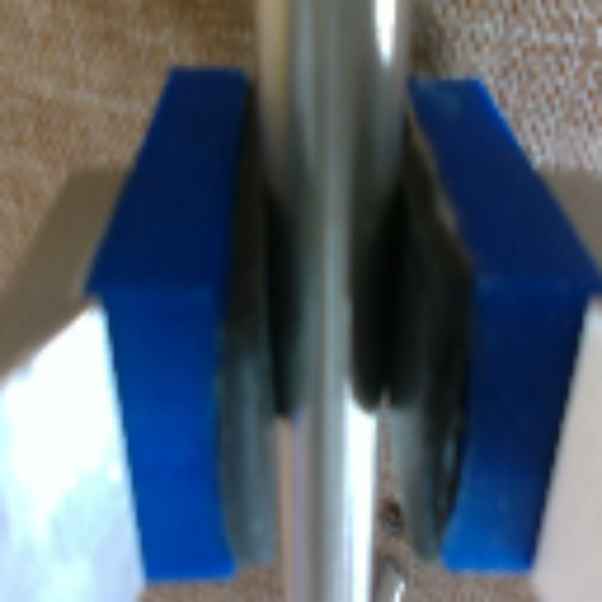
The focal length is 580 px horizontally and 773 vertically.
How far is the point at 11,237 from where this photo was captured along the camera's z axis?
165 millimetres

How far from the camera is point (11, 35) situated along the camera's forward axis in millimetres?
139

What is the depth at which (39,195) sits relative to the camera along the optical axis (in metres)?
0.156

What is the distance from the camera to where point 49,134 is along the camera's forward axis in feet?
0.483

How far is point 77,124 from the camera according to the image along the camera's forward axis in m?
0.144
